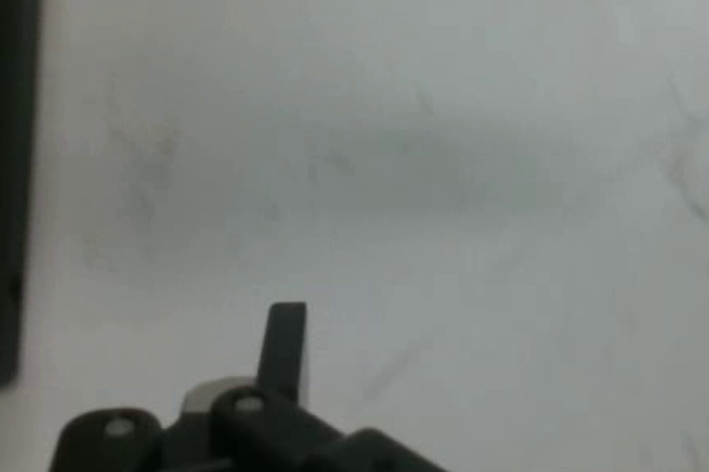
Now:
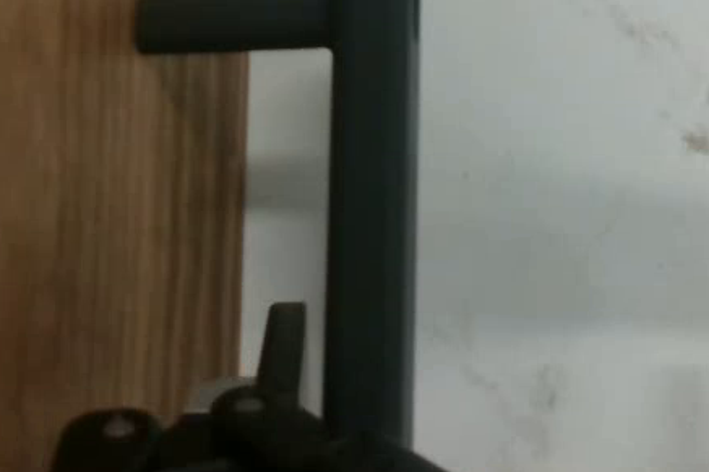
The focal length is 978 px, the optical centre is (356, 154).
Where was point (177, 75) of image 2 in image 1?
out of view
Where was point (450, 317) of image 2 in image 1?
[96, 88]
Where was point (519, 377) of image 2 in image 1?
[144, 128]
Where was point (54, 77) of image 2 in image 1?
out of view
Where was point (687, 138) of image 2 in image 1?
out of view
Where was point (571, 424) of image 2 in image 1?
[178, 159]
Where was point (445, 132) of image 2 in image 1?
out of view
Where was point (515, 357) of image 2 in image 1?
[141, 115]
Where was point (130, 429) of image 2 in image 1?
on the gripper
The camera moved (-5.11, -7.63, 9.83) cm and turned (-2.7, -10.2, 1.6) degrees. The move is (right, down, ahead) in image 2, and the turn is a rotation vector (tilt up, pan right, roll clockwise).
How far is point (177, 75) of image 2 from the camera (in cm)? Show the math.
In image 1: out of view, so can't triangulate
Estimated depth ≈ 21.4 cm
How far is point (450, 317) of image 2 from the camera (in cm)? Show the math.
In image 1: (96, 88)
Lens distortion: small
Corrected for the turn = (96, 88) rotated by (2.7, 10.2, -1.6) degrees = (273, 49)
Shift in y = 49 − 317 = -268 px
Pixels from centre = 49 − 154 = -105 px
Depth = (focal length × move down − pixels from centre × move ahead) ÷ shift = (978 × (-7.63) − (-105) × 9.83) ÷ (-268) = (-7462.14 − (-1032.15)) ÷ (-268) = -6429.99 ÷ (-268) = 24.0 cm
